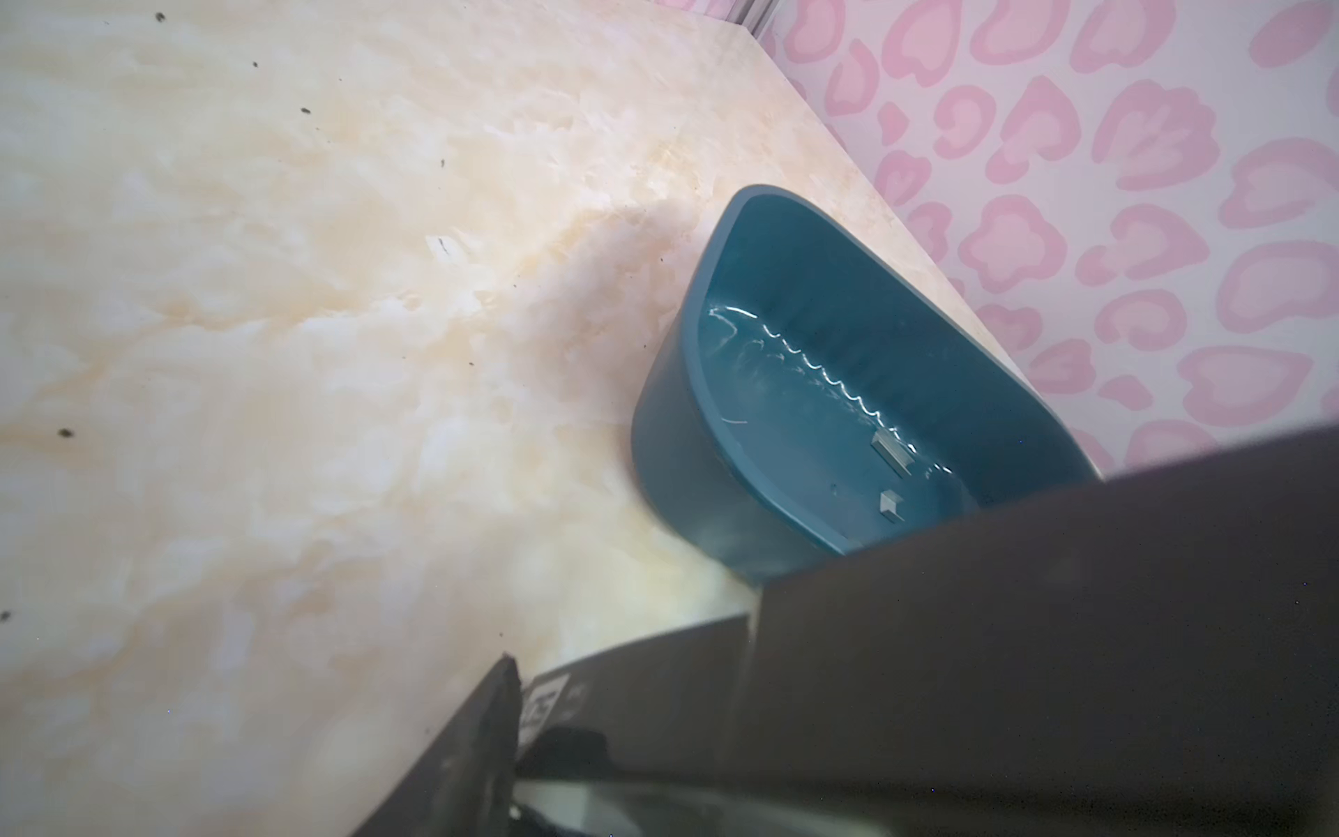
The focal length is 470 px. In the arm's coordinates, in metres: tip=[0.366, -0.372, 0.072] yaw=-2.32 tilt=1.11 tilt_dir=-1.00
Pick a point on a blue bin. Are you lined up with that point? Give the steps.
Blue bin: pixel (825, 405)
Going straight down, the gripper lands at: (553, 709)
Error right in the image ~ 0.138 m
Error up in the image ~ 0.139 m
Image right, in the arm's axes = (cos(yaw), sin(yaw)) = (cos(-2.32), sin(-2.32)) = (-0.681, -0.732)
Image up, in the arm's axes = (-sin(yaw), cos(yaw)) = (0.732, -0.681)
Move = error right * image right + error up * image up = 0.138 * (-0.681, -0.732) + 0.139 * (0.732, -0.681) = (0.008, -0.196) m
Target = tip + move = (0.366, -0.372) + (0.008, -0.196) = (0.374, -0.568) m
Distance to move = sqrt(0.008**2 + (-0.196)**2) = 0.196 m
Lined up (within 0.02 m)? 0.196 >= 0.02, so no
